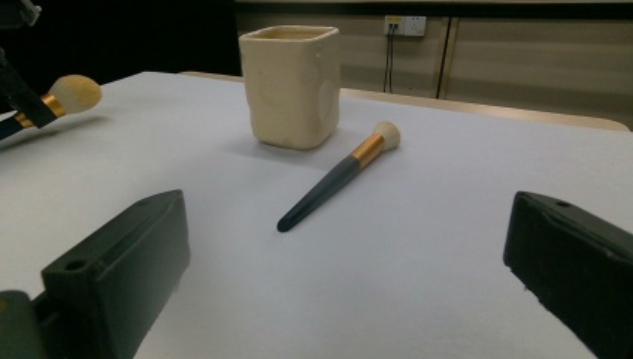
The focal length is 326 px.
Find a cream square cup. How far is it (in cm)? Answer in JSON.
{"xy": [290, 84], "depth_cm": 29.6}
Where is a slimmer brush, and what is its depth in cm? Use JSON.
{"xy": [339, 178], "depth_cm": 27.2}
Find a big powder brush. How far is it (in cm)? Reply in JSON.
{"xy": [64, 98], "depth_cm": 40.4}
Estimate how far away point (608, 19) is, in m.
0.840
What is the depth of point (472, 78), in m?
1.397
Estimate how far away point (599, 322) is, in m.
0.065
